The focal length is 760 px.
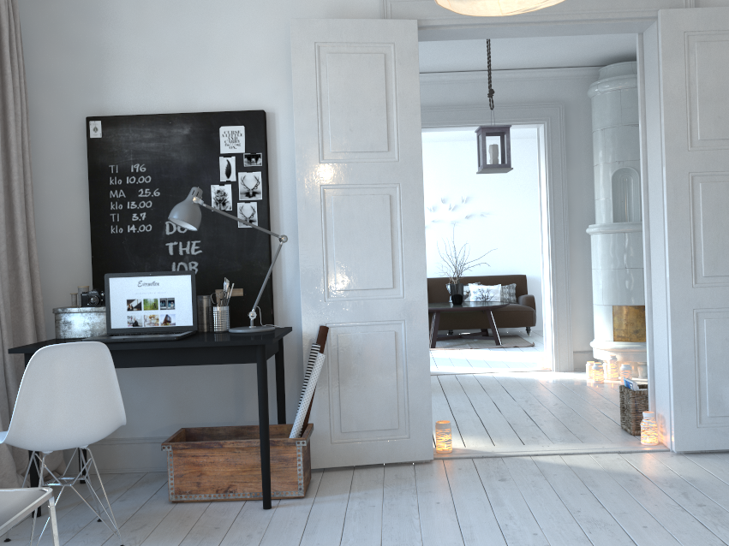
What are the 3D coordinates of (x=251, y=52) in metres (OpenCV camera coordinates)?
(-0.61, -1.18, 4.09)

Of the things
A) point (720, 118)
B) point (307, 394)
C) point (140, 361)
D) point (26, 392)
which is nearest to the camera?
point (26, 392)

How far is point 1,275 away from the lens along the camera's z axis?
371 centimetres

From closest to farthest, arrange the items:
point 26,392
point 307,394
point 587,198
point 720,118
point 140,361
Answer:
point 26,392 < point 140,361 < point 307,394 < point 720,118 < point 587,198

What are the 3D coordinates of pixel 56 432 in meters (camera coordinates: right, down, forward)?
(-1.14, 0.59, 2.86)

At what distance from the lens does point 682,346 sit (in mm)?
3948

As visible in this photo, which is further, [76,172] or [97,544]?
[76,172]

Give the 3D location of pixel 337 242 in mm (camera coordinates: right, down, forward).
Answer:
(-137, -158, 3943)

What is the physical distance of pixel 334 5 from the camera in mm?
4072

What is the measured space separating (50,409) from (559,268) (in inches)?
203

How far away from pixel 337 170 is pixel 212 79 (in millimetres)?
864

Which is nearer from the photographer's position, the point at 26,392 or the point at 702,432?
the point at 26,392

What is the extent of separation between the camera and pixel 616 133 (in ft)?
21.4

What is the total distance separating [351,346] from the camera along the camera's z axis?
396cm

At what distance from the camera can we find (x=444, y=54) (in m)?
6.38

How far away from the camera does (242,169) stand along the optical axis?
13.3 ft

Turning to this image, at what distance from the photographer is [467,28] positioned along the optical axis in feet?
13.3

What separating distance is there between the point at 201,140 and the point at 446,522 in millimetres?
2304

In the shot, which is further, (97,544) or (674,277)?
(674,277)

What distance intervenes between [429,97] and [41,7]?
3771mm

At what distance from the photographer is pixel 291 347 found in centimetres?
411

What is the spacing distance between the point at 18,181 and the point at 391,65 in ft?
6.47

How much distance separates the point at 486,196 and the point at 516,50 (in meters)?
4.77
